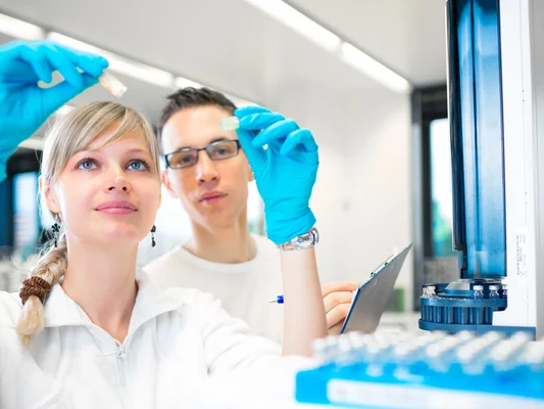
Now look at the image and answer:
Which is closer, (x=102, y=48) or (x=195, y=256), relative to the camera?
(x=195, y=256)

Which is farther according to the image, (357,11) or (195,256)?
(357,11)

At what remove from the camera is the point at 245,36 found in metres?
3.65

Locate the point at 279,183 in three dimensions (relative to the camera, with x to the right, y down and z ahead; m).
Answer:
(0.01, -0.04, 1.04)

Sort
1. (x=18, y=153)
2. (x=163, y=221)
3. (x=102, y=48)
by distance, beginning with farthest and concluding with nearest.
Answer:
(x=18, y=153) > (x=102, y=48) > (x=163, y=221)

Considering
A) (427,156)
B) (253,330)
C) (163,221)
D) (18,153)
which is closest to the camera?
(253,330)

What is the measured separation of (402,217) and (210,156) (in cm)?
348

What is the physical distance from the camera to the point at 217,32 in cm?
355

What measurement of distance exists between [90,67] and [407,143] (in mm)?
4179

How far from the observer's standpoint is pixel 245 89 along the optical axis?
190 inches

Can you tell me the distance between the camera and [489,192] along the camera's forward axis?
33.8 inches

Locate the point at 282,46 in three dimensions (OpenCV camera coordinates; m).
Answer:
(0.07, -1.14, 3.92)

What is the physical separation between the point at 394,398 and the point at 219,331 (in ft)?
2.48

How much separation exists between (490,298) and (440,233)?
4.16m

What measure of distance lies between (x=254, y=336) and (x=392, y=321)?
2841 millimetres

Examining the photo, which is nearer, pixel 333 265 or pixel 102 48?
pixel 102 48

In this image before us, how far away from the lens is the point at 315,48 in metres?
4.02

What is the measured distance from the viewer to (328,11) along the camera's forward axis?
3.36 metres

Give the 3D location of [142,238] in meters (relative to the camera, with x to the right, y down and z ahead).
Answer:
(-0.26, 0.07, 1.07)

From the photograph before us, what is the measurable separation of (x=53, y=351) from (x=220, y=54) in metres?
3.30

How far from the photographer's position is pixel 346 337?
54 centimetres

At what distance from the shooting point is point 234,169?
5.19ft

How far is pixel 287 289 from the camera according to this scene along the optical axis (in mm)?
1055
